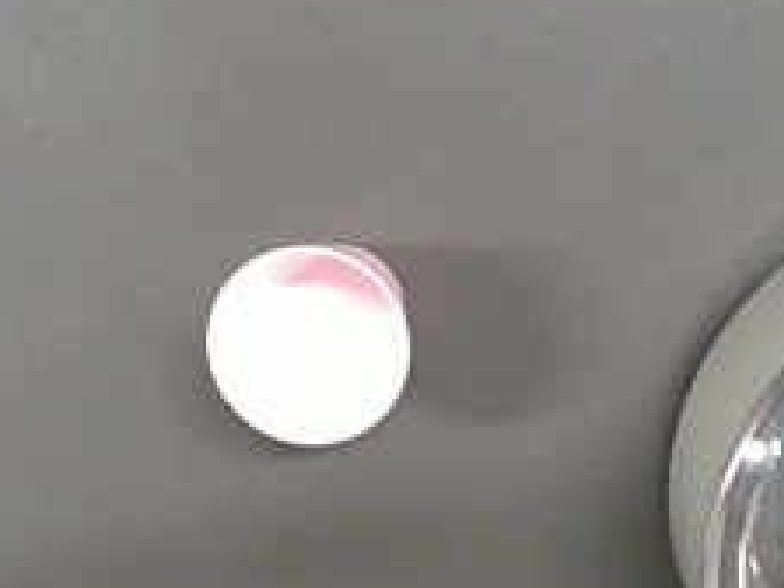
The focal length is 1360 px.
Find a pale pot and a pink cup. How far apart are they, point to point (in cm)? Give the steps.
Pale pot: at (754, 404), depth ≈ 46.9 cm
Pink cup: at (306, 348), depth ≈ 51.8 cm
Gap in the image plane ≈ 16.3 cm
Depth gap = 51.8 − 46.9 = 4.9 cm
Distance = √(gap in the image plane² + depth gap²) = √(16.3² + 4.9²) = 17.0 cm
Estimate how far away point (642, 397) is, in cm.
59.7
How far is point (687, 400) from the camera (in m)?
0.56
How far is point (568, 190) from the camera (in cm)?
57.4
